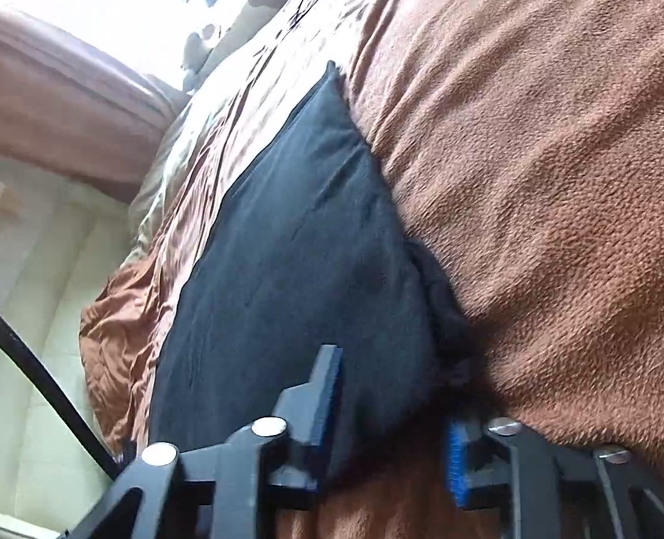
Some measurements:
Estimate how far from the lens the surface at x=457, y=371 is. around 4.2 inches
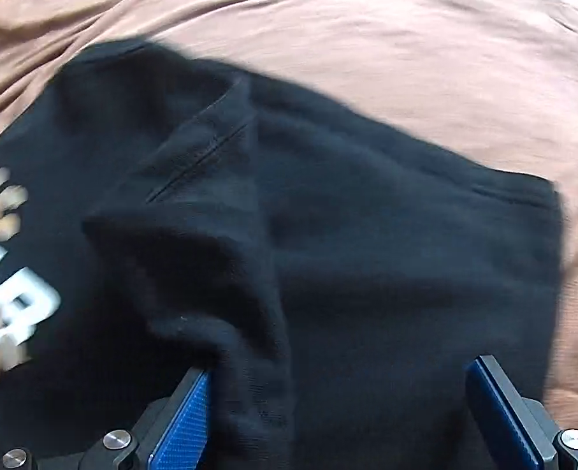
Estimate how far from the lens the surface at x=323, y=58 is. around 9.7 inches
